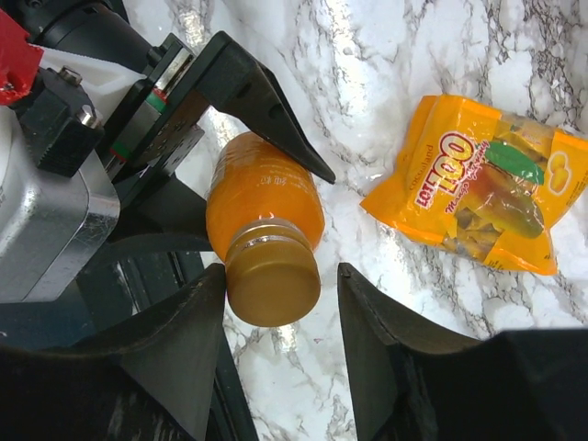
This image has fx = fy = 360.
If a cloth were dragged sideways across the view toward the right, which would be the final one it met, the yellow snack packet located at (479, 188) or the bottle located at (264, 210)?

the yellow snack packet

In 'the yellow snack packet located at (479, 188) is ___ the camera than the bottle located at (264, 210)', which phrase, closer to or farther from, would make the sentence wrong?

closer to

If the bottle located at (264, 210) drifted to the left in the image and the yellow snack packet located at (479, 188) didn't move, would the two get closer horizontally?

no

